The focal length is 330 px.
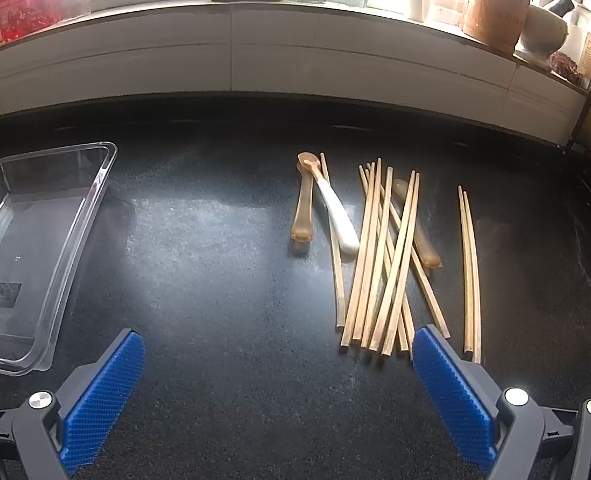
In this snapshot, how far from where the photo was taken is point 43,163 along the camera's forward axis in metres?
0.311

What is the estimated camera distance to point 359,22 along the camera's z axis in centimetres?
37.1

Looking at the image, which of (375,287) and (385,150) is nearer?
(375,287)

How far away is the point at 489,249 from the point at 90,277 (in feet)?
1.349

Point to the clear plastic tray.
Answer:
(4, 258)

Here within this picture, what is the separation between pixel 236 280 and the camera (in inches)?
10.77

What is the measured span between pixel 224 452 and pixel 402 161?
396 mm

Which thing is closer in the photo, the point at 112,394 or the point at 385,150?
the point at 112,394

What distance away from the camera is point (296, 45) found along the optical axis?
1.299ft

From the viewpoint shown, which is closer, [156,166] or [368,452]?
[368,452]

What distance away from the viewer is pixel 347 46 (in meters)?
0.398

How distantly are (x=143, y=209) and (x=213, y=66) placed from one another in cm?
23.7

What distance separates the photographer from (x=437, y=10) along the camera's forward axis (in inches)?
16.11

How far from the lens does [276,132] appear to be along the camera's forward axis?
444 millimetres

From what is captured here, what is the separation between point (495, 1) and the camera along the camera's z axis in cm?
32.9

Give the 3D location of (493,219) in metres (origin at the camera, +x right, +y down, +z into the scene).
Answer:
(0.254, -0.026, 0.370)

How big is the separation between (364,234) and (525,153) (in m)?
0.448

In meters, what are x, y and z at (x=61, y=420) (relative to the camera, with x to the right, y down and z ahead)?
(-0.057, 0.045, 0.058)

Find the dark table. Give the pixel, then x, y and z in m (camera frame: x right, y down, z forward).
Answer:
[219, 237], at (-0.070, -0.002, 0.304)
